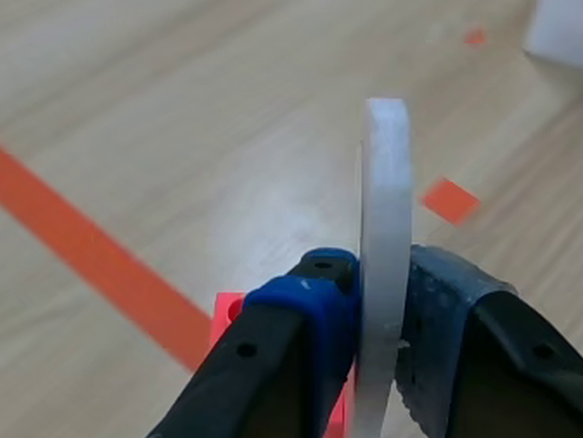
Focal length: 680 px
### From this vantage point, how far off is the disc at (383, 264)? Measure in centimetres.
about 10.9 cm

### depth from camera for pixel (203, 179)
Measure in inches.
about 11.4 in

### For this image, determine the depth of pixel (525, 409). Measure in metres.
about 0.088 m

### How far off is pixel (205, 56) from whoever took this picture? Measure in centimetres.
about 34.7 cm

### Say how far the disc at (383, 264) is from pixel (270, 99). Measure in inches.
about 8.9 in

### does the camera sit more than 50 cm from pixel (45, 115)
nope

